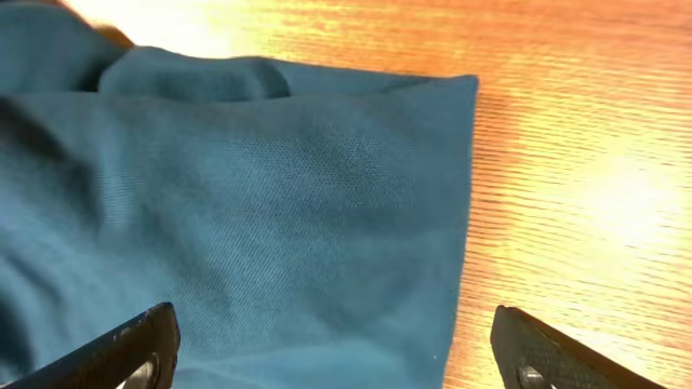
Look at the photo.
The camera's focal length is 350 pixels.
Query: Estimate the real-world distance between pixel x=535, y=281 and pixel x=606, y=264. [cm] Answer in JSON.
Result: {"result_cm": 3}
Query: what depth is pixel x=300, y=15 at
[cm] Answer in JSON.
Result: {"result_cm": 16}
Query: between pixel x=535, y=281 and pixel x=520, y=314 which is further from camera
Answer in JSON.
Result: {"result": "pixel x=535, y=281"}
Query: Depth to pixel x=449, y=133, please. [cm] Answer in JSON.
Result: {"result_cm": 14}
Query: Give me the depth of pixel x=490, y=265. [cm] Answer in JSON.
Result: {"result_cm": 17}
Query: Could you estimate how far pixel x=606, y=264 is from the camera (cm)? Answer in JSON.
Result: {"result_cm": 16}
Query: Tell me if pixel x=679, y=149 is beyond 10 centimetres from the camera. Answer in JSON.
Result: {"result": true}
